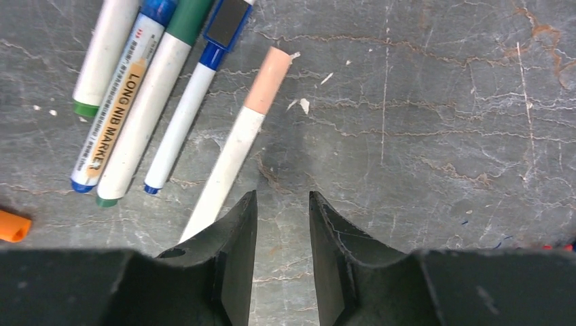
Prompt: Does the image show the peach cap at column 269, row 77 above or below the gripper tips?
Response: above

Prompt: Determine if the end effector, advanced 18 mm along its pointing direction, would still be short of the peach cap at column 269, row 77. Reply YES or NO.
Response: YES

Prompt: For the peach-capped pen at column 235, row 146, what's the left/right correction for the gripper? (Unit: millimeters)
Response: 24 mm to the left

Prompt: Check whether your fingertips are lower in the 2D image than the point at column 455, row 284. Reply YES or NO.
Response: NO

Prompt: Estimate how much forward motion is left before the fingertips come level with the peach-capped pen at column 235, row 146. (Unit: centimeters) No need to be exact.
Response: 2 cm

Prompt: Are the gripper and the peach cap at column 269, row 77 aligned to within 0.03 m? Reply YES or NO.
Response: NO

